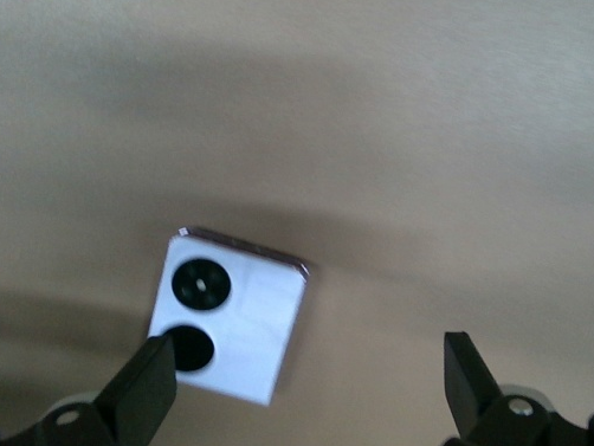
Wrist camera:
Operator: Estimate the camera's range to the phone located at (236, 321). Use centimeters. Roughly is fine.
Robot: 25cm
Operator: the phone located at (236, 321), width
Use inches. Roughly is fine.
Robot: 3in
